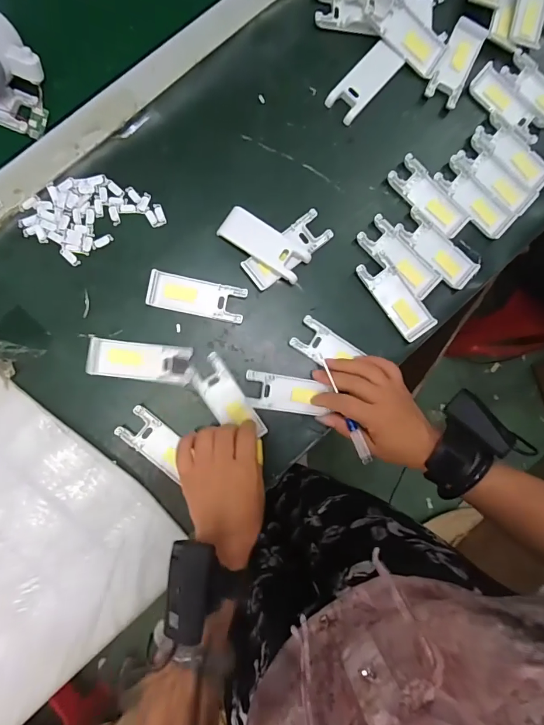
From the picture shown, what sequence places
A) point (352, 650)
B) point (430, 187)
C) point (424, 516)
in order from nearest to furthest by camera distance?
point (352, 650) → point (430, 187) → point (424, 516)

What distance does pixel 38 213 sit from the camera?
1.370 feet

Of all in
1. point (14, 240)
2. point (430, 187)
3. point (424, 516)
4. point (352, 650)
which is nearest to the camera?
point (352, 650)

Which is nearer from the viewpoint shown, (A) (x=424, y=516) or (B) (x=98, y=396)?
(B) (x=98, y=396)

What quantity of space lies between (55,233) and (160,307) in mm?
135

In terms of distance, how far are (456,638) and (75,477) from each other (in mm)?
363

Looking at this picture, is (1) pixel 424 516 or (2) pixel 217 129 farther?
(1) pixel 424 516

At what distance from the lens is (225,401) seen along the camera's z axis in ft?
1.43

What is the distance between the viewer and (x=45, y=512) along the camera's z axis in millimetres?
406

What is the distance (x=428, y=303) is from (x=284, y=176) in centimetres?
22.3

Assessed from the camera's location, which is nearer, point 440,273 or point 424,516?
point 440,273

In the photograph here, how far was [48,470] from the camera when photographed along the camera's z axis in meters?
0.40

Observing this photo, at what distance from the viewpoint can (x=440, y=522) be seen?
1.25 metres

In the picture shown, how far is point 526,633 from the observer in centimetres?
22.4

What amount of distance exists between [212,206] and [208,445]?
0.27 m

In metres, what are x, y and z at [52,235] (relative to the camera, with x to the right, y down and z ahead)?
(-0.236, -0.136, 0.421)

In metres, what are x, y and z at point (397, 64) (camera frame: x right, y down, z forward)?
(0.147, -0.349, 0.459)

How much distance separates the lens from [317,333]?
44.5 cm

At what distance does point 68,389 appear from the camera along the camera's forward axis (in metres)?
0.42

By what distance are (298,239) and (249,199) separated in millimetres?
73

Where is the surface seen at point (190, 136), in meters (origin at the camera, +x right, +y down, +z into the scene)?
(-0.091, -0.252, 0.438)

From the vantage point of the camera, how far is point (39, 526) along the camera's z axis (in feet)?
1.33

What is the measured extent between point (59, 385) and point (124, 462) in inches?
4.19
